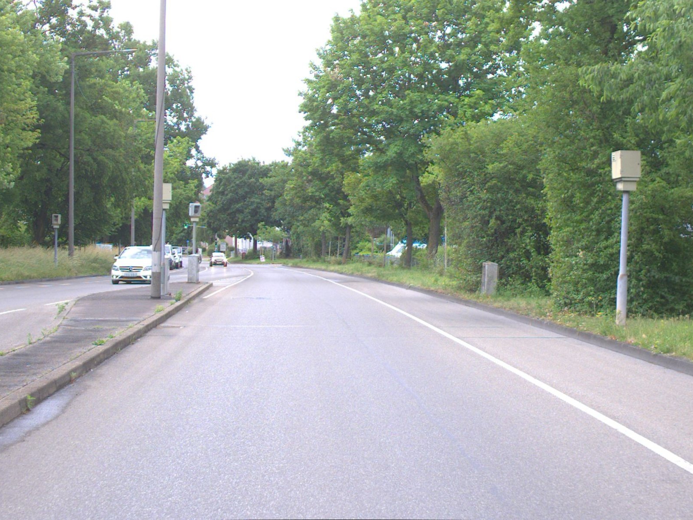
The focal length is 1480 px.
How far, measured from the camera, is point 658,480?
974cm

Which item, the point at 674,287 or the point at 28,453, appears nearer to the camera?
the point at 28,453

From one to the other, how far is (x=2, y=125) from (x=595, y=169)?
36.7 meters

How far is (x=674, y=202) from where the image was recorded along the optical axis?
86.7 ft

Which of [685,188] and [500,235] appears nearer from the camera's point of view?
[685,188]

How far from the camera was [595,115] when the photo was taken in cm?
2825

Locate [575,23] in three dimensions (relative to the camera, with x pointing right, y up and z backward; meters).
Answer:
(4.61, 4.73, -29.90)

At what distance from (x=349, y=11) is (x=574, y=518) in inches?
2477

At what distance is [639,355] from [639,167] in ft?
15.2

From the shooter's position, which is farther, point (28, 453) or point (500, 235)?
point (500, 235)

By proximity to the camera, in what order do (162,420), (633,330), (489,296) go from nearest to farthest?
(162,420)
(633,330)
(489,296)

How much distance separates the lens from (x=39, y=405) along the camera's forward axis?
12969 mm

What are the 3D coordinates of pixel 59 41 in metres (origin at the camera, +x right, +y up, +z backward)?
(-13.32, 10.08, -68.85)

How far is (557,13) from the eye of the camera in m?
29.9

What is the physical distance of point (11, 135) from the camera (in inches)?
2437

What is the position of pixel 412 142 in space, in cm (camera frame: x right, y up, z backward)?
(288, 505, -6415)

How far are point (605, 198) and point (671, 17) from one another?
523 cm

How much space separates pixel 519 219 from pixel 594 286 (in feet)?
39.8

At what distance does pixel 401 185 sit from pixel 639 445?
52821mm

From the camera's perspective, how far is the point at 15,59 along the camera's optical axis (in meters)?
59.6

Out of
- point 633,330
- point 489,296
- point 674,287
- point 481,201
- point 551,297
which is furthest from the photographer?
point 481,201

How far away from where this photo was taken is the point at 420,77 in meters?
65.1

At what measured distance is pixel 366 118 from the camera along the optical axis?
66438 mm
